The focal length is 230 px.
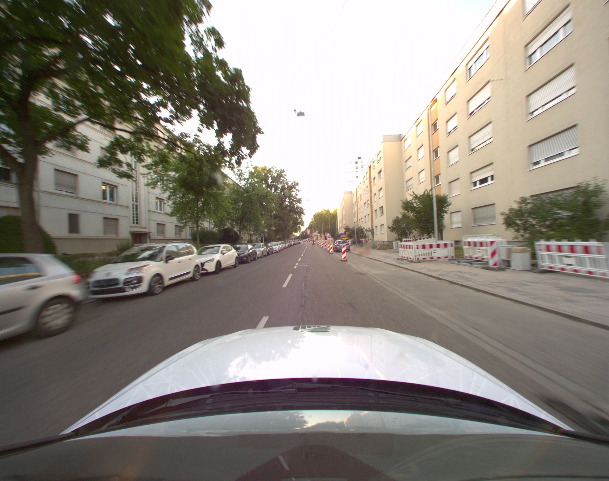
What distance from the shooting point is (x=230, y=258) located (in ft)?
42.9

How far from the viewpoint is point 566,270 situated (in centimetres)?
728

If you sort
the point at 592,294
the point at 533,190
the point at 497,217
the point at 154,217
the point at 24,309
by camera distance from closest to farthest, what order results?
1. the point at 24,309
2. the point at 592,294
3. the point at 533,190
4. the point at 497,217
5. the point at 154,217

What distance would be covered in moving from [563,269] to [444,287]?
4.22 metres

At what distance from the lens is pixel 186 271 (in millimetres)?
8702

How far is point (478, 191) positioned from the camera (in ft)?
55.4

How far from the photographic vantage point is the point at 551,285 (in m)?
5.96

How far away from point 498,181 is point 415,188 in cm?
1353

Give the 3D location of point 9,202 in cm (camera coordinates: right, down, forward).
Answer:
(-1773, -216, 1350)

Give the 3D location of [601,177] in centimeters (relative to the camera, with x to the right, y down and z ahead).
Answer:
(1209, -253, 942)

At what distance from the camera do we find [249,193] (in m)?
29.9

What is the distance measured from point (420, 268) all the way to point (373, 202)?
1240 inches

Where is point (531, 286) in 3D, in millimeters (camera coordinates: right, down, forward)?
(5903, 1238, 6039)

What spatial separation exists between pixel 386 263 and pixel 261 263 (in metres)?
7.93

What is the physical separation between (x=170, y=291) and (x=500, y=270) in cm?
1202

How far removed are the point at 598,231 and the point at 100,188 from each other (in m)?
31.8

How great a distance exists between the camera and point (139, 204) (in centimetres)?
2439

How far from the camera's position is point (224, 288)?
288 inches

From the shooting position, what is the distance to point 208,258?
1110 centimetres

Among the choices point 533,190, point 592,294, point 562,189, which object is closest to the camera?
point 592,294

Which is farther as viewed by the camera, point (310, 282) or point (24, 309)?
point (310, 282)

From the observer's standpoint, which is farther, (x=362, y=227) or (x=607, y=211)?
(x=362, y=227)

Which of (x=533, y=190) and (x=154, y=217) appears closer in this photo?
(x=533, y=190)
